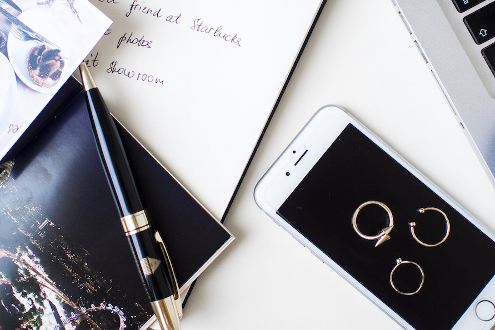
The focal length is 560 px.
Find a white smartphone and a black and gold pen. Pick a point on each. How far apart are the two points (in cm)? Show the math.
White smartphone: pixel (401, 256), depth ≈ 28.5 cm
Black and gold pen: pixel (135, 213), depth ≈ 26.8 cm
Difference across the image ≈ 13.4 cm
Depth difference = 28.5 - 26.8 = 1.7 cm
Distance = √(difference across the image² + depth difference²) = √(13.4² + 1.7²) = 13.5 cm
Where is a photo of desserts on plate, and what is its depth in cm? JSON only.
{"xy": [10, 36], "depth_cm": 27.0}
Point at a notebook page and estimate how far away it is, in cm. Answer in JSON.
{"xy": [196, 24], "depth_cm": 28.2}
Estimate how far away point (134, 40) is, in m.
0.283
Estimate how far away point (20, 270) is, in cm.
27.6
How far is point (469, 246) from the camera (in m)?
0.286
